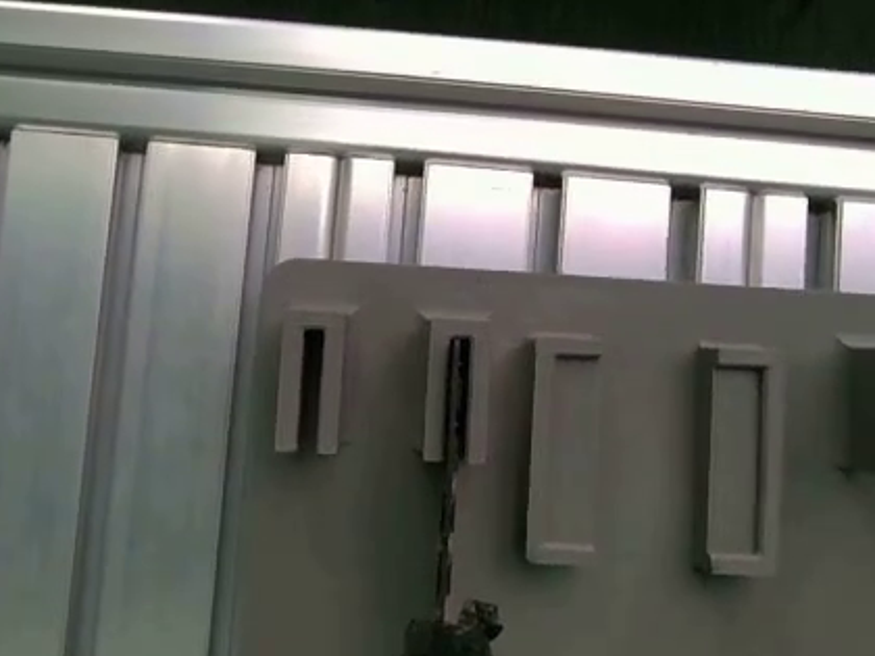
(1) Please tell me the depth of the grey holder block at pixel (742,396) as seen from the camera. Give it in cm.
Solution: about 21.5 centimeters
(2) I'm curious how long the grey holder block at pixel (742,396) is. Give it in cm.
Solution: about 5.9 centimeters
